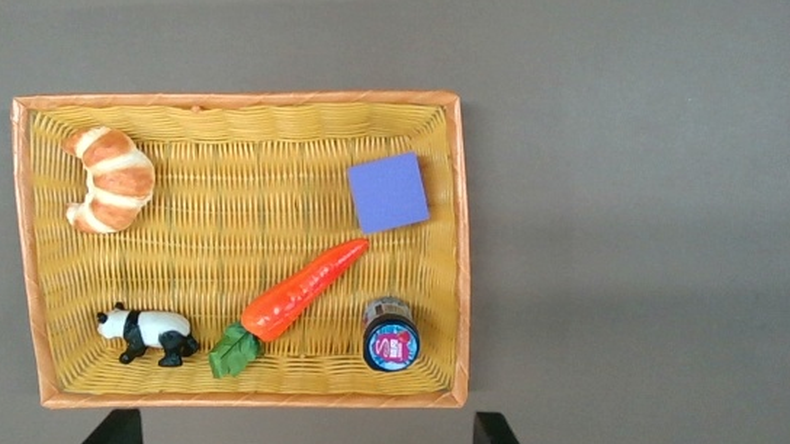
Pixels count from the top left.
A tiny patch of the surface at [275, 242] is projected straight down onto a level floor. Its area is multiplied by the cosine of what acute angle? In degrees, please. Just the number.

1

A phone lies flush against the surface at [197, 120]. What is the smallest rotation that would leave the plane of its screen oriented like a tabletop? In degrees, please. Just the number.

62

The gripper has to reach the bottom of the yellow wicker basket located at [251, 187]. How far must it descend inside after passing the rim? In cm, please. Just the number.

6.4

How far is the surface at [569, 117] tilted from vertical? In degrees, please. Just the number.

90

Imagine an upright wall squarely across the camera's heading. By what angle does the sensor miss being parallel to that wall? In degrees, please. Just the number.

83

